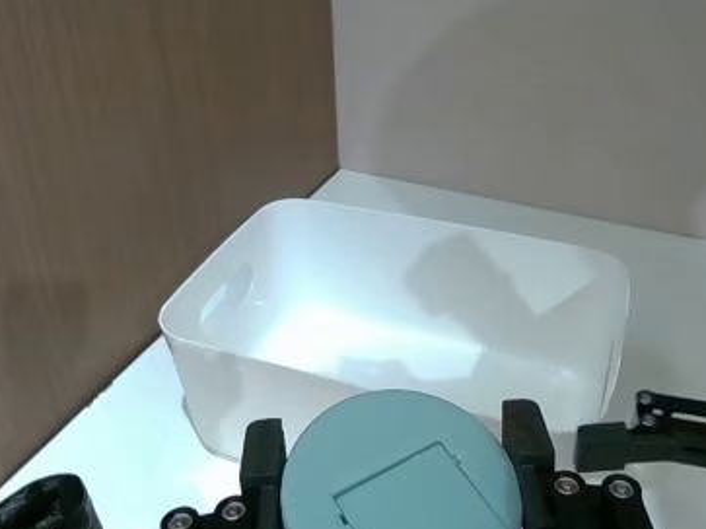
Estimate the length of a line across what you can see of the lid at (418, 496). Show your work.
True span ~ 5.1 cm
Edges: (282, 512), (516, 485)
Span in pixels = sqrt((516 - 282)**2 + (512 - 485)**2) = 236 px
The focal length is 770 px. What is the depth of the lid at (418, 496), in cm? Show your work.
Depth = focal length * true span / span in pixels = 770 * 5.1 / 236 = 16.6 cm
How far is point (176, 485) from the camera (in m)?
0.55
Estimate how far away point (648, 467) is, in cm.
55.0
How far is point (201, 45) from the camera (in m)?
0.66
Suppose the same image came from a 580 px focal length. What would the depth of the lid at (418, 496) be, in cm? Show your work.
Depth = focal length * true span / span in pixels = 580 * 5.1 / 236 = 12.5 cm
